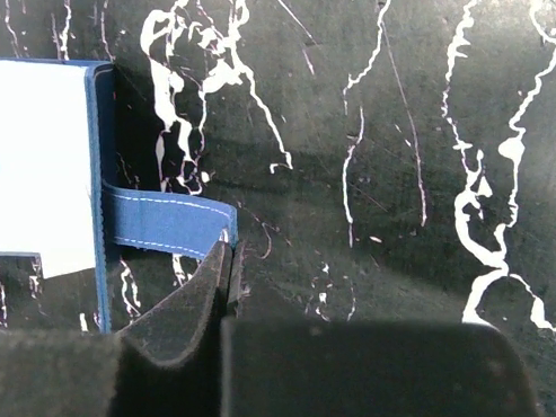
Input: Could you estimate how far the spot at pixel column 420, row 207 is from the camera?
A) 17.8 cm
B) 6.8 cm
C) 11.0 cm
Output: A)
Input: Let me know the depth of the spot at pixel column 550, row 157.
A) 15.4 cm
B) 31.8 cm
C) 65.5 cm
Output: A)
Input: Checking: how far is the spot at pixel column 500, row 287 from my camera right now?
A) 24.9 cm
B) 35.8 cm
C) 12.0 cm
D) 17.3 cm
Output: D)
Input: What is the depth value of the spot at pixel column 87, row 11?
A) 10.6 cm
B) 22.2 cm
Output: B)
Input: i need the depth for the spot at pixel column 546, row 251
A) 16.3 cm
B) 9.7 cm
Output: A)
